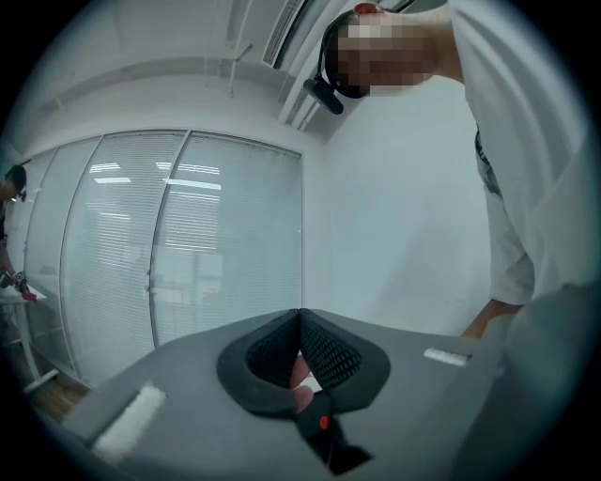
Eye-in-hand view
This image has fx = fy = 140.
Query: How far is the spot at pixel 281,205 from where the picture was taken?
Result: approximately 1249 mm
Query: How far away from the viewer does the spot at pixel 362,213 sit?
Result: approximately 1057 mm
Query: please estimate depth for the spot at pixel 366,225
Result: approximately 1005 mm
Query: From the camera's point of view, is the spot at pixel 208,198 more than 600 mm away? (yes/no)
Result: yes
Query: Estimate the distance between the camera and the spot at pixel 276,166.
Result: approximately 1302 mm
